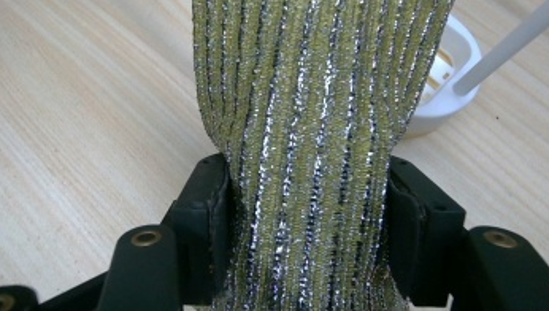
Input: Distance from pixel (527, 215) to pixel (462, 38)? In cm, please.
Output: Approximately 9.4 centimetres.
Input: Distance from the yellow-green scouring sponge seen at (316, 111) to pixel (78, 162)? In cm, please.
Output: Approximately 14.5 centimetres.
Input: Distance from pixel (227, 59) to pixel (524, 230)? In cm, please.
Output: Approximately 17.4 centimetres.
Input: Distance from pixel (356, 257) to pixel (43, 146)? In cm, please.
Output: Approximately 16.8 centimetres.
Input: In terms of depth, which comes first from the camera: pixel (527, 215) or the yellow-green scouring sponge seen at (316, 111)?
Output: The yellow-green scouring sponge seen at (316, 111).
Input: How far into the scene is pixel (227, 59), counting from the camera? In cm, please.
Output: Approximately 8.1 centimetres.
